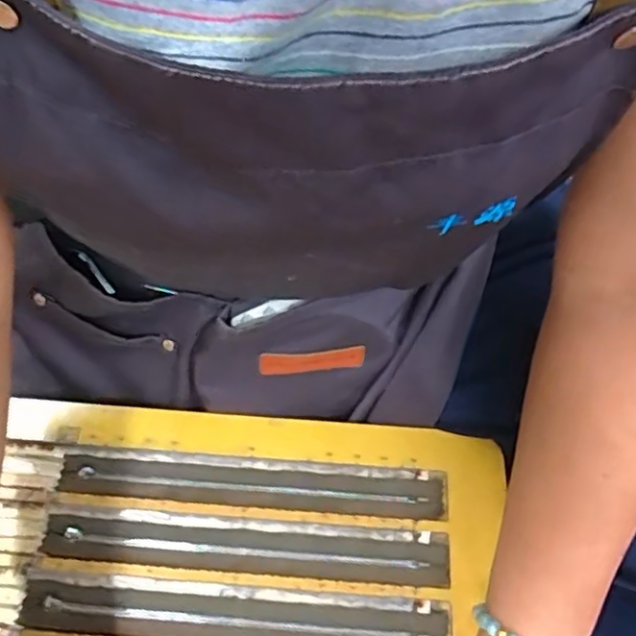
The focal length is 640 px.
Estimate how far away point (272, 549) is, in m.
0.408
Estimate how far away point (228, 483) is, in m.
0.427
